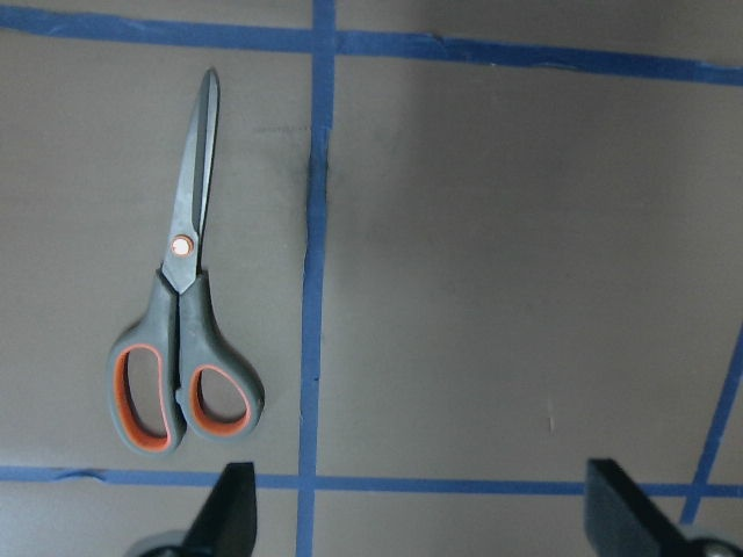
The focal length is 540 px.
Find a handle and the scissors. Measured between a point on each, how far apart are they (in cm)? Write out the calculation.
Handle: at (153, 335), depth ≈ 27.4 cm
Scissors: at (177, 330), depth ≈ 27.7 cm
Gap across the image ≈ 1.1 cm
Depth gap = 27.7 - 27.4 = 0.3 cm
Total distance = √(gap across the image² + depth gap²) = √(1.1² + 0.3²) = 1.1 cm
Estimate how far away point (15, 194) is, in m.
0.25
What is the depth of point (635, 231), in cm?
27.6
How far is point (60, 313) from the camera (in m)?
0.28
